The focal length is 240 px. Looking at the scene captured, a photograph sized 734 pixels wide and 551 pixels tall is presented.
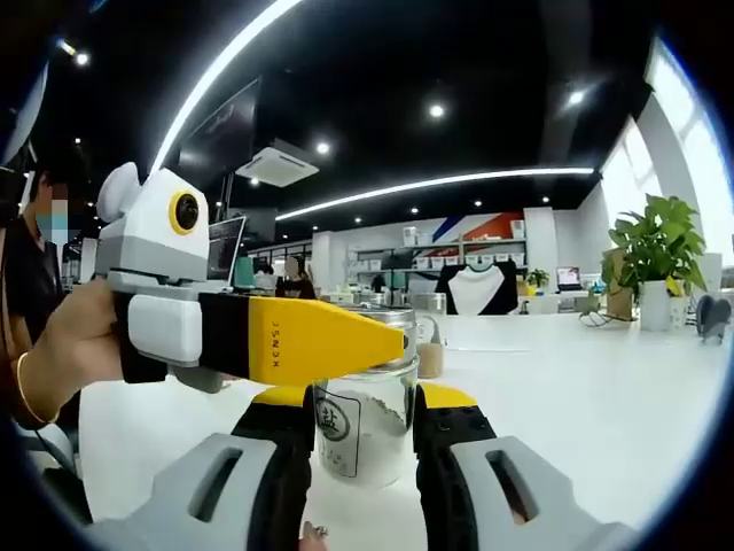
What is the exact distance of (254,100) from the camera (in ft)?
1.88

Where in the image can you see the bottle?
(364, 419)

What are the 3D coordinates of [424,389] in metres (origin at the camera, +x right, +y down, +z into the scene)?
(0.026, 0.049, 0.093)

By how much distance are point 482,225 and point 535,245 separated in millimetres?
1286

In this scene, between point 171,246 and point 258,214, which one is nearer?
point 171,246

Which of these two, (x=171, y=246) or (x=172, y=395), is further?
(x=172, y=395)

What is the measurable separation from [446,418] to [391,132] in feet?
11.46

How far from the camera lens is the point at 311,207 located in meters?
4.87

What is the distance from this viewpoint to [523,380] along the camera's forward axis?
26.1 centimetres

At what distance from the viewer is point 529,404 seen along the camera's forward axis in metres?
0.19

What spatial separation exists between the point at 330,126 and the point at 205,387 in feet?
11.08

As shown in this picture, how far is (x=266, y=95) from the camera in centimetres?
201.9

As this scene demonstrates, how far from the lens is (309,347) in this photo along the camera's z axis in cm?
6.4

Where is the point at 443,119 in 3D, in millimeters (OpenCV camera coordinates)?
(1023, -2004, 2534)

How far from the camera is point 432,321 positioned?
32.2 cm

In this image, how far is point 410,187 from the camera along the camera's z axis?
12.710 ft

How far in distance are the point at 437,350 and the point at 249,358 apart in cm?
30.6

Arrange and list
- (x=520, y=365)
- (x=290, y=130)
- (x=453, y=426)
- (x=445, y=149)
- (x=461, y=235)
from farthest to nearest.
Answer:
(x=461, y=235)
(x=445, y=149)
(x=290, y=130)
(x=520, y=365)
(x=453, y=426)
